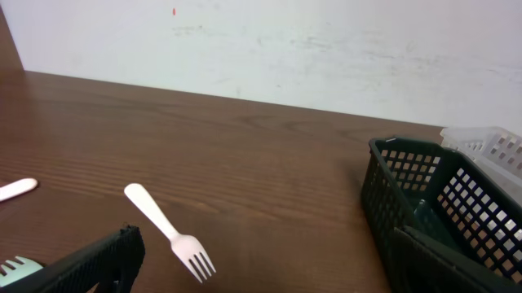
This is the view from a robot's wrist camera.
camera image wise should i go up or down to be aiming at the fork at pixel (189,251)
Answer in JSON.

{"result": "down"}

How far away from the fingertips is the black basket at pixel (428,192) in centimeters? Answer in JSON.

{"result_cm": 35.9}

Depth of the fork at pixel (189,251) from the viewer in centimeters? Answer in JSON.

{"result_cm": 26.3}

